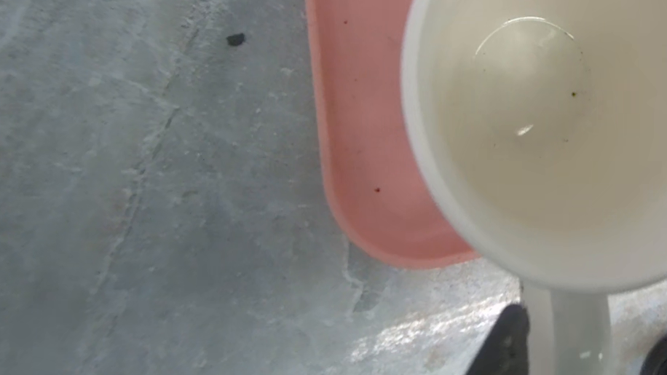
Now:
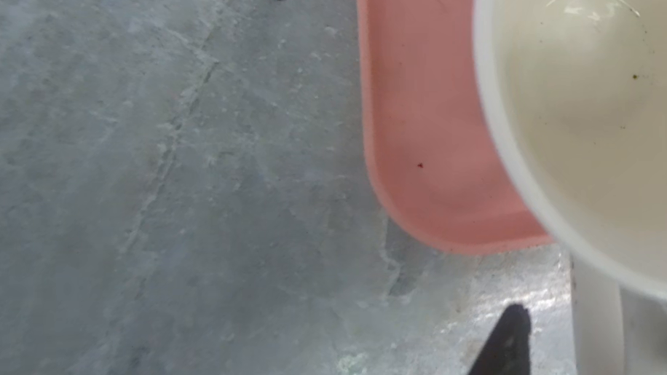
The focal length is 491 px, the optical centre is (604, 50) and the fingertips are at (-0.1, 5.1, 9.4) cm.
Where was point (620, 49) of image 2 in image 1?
[560, 69]
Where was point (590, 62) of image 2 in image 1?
[533, 85]
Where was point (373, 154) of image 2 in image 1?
[331, 182]
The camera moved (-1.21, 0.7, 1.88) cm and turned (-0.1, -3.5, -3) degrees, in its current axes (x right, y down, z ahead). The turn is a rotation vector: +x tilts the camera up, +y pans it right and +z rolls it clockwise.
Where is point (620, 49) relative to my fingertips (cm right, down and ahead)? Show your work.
In image 1: (560, 69)
Lens distortion: small
With the camera's turn undone = (560, 69) rotated by (0.1, 3.5, 3) degrees = (589, 67)
Shift in x = 589 - 620 = -31 px
Pixels from centre = 589 - 604 = -15 px
Depth = (focal length × move right - pixels from centre × move ahead) / shift = (491 × (-1.21) - (-15) × 1.88) / (-31) = (-594.11 - (-28.2)) / (-31) = -565.91 / (-31) = 18.3 cm
Right of the camera = (x - centre x) × depth / focal length = (620 - 604) × 18.3 / 491 = 0.6 cm
Down from the camera = (y - centre y) × depth / focal length = (49 - 50) × 18.3 / 491 = 0.0 cm
From the fingertips = (right, down, depth) - fingertips = (0.6, 0.0, 18.3) - (-0.1, 5.1, 9.4) = (0.7, -5.1, 8.9) cm
If I closed now, would that point be between the fingertips? no
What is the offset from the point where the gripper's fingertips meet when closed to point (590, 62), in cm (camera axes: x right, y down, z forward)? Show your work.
In image 1: (533, 85)
Lens distortion: small
With the camera's turn undone = (533, 85) rotated by (0.1, 3.5, 3) degrees = (562, 81)
Shift in x = 562 - 590 = -28 px
Pixels from centre = 562 - 604 = -42 px
Depth = (focal length × move right - pixels from centre × move ahead) / shift = (491 × (-1.21) - (-42) × 1.88) / (-28) = (-594.11 - (-78.96)) / (-28) = -515.15 / (-28) = 18.4 cm
Right of the camera = (x - centre x) × depth / focal length = (590 - 604) × 18.4 / 491 = -0.5 cm
Down from the camera = (y - centre y) × depth / focal length = (62 - 50) × 18.4 / 491 = 0.4 cm
From the fingertips = (right, down, depth) - fingertips = (-0.5, 0.4, 18.4) - (-0.1, 5.1, 9.4) = (-0.4, -4.7, 9.0) cm
If I closed now, would that point be between the fingertips? no
